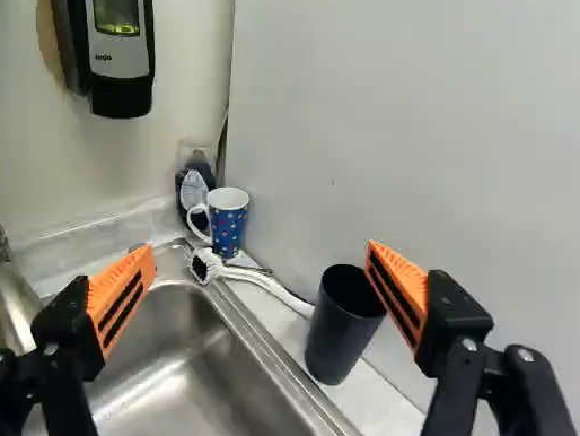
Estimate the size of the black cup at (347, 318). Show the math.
Real size ≈ 18.1 cm
Opposite edges: (331, 385), (360, 268)
Size in the image = √((360 − 331)² + (385 − 268)²) = 121 px
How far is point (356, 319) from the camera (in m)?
0.320
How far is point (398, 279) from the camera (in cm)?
13.8
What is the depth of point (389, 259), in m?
0.151
